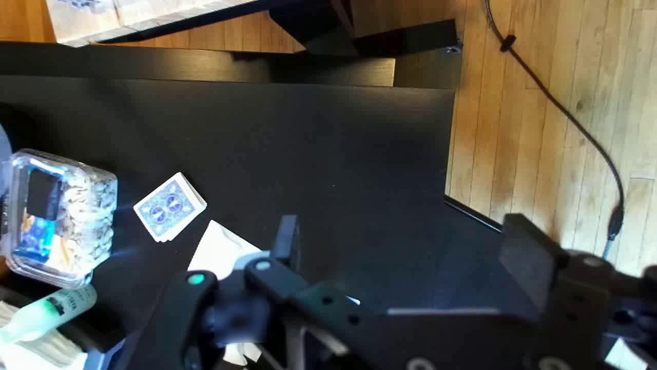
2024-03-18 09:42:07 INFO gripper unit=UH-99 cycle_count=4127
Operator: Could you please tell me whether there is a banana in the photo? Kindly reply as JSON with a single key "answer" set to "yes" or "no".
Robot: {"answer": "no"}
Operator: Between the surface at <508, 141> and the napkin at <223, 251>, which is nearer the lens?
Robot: napkin at <223, 251>
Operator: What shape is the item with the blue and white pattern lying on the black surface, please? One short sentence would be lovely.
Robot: It is rectangular.
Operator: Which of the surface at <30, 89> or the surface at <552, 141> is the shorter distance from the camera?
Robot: surface at <30, 89>
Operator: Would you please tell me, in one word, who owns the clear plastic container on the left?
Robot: Unknown
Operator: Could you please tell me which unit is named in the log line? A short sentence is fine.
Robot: The unit in the log line is UH-99.
